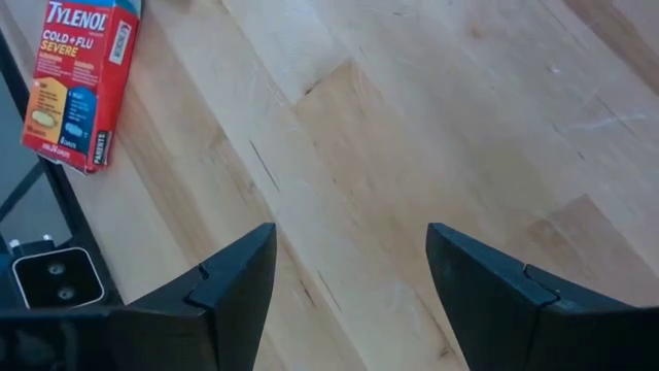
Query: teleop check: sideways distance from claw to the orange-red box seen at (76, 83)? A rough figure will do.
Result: Left by 19 cm
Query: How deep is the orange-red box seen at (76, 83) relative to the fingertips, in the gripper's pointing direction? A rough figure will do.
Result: 15 cm
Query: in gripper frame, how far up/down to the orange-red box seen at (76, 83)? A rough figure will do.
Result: Up by 4 cm
